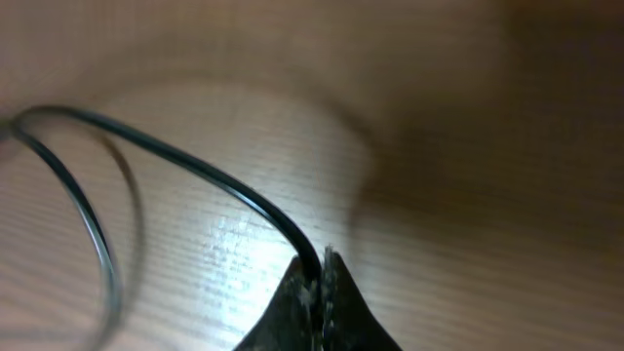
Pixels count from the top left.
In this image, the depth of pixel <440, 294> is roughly 12.9cm.
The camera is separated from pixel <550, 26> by 11.4cm.
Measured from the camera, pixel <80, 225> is 15.4cm away.
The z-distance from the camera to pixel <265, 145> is 13.5cm.
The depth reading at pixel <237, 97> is 13.5cm.
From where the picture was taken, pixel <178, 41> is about 13.7cm away.
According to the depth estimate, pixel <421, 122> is 12.4cm from the camera.
